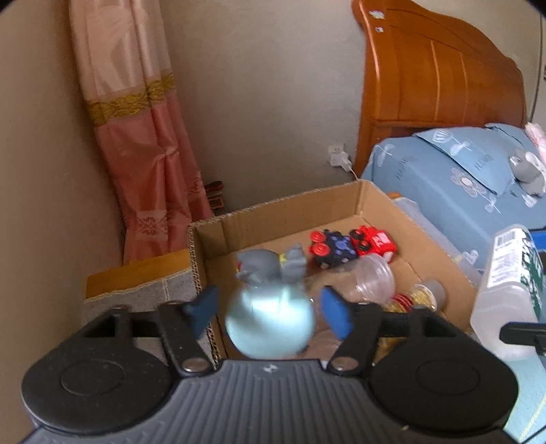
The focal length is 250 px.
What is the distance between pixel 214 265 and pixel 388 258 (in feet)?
0.71

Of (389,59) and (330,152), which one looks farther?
(330,152)

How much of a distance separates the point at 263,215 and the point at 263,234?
0.099 ft

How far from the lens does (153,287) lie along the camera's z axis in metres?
0.30

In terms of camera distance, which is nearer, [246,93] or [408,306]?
[408,306]

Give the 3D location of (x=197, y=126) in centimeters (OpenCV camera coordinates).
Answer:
(-25.8, -36.8, 83.7)

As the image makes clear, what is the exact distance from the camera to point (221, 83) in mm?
763

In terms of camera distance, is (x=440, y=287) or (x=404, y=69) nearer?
(x=440, y=287)

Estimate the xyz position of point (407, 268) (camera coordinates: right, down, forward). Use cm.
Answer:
(17.5, 5.0, 28.7)

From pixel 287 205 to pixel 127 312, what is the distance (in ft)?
0.84

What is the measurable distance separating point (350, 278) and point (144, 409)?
10.66 inches

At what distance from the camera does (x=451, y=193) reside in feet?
2.03

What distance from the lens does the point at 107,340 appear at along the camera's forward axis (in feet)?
0.20

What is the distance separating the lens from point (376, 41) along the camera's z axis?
25.98 inches

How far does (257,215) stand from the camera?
31.0 centimetres

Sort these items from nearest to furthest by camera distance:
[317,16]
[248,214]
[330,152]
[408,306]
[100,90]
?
[408,306]
[248,214]
[100,90]
[317,16]
[330,152]

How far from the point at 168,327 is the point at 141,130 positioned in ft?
1.79

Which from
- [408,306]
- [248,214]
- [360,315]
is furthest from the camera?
[248,214]

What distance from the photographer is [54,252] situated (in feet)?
0.97

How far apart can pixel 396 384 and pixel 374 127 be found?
97.4 centimetres

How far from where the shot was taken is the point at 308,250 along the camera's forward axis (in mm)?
329

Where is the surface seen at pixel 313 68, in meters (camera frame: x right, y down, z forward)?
(0.167, -0.609, 0.815)

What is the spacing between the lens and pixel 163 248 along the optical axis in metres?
0.60
